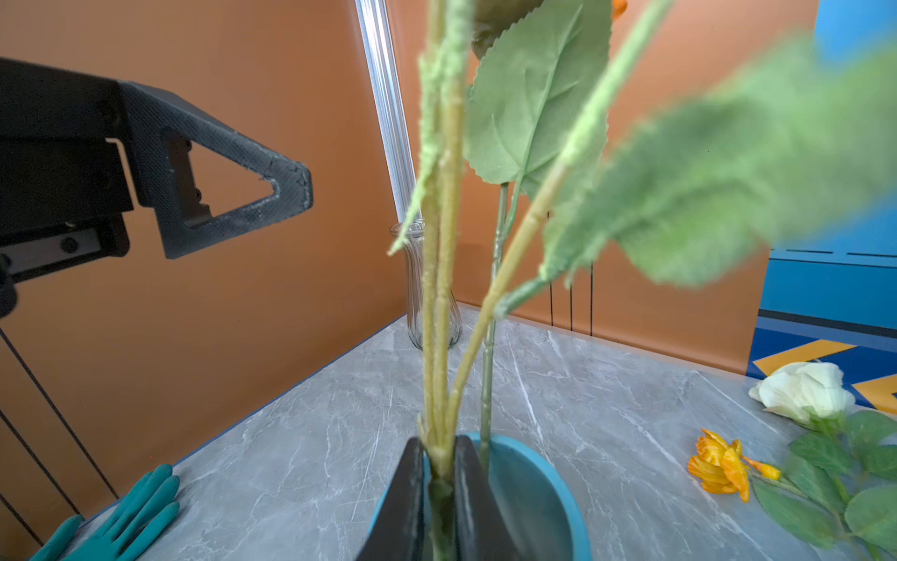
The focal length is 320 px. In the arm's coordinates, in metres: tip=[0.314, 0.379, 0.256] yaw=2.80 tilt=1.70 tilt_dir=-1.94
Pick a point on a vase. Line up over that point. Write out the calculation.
Vase: pixel (543, 519)
Where the gripper would land: (434, 450)
Error right in the picture ≈ 0.032 m
Error up in the picture ≈ 0.008 m (as if seen from straight overhead; perspective puts the point's pixel below the landing spot)
Picture right, in the arm's axes = (cos(yaw), sin(yaw)) = (cos(2.80), sin(2.80)) = (-0.942, 0.335)
Picture up, in the arm's axes = (-sin(yaw), cos(yaw)) = (-0.335, -0.942)
Move = error right * picture right + error up * picture up = 0.032 * (-0.942, 0.335) + 0.008 * (-0.335, -0.942) = (-0.033, 0.003) m
Target = tip + move = (0.314, 0.379) + (-0.033, 0.003) = (0.281, 0.382) m
Length of the move = sqrt((-0.033)^2 + 0.003^2) = 0.033 m
Already lined up (within 0.02 m)? 0.033 >= 0.02, so no
